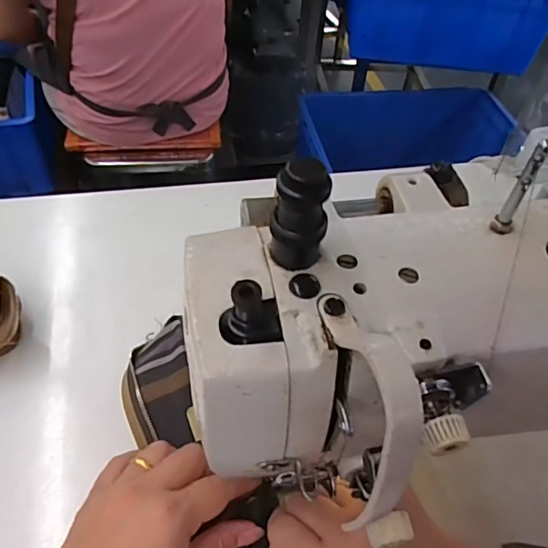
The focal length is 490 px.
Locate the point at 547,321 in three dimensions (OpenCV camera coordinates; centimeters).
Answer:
(10.1, 1.8, 17.7)

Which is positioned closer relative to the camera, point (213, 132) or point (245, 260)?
point (245, 260)

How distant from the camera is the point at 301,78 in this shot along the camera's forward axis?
1.475 m

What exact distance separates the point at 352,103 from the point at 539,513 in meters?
1.231

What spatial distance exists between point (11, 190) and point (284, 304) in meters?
1.172

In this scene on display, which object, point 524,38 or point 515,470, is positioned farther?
point 524,38

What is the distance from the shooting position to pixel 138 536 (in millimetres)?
248

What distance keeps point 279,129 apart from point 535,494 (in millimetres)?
1349

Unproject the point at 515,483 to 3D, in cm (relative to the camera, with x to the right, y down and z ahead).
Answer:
(18.4, 16.0, 35.9)

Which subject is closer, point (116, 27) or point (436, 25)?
point (116, 27)

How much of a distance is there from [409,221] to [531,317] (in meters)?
0.062

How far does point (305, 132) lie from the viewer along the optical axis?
4.093 feet

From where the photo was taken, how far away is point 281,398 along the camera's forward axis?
0.545 feet

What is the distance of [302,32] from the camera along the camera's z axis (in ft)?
5.144

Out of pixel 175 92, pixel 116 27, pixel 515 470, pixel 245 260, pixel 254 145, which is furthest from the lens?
pixel 254 145

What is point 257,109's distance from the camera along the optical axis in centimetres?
153.3

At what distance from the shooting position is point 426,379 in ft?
0.537

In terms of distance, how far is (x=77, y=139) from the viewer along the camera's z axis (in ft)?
3.452

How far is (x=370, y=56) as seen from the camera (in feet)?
4.268

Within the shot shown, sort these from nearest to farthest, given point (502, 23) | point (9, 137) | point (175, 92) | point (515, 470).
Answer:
point (515, 470), point (175, 92), point (9, 137), point (502, 23)

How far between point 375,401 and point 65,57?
3.023 feet

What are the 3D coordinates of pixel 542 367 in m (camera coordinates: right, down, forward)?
(0.100, 0.035, 0.177)

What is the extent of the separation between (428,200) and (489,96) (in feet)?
4.427
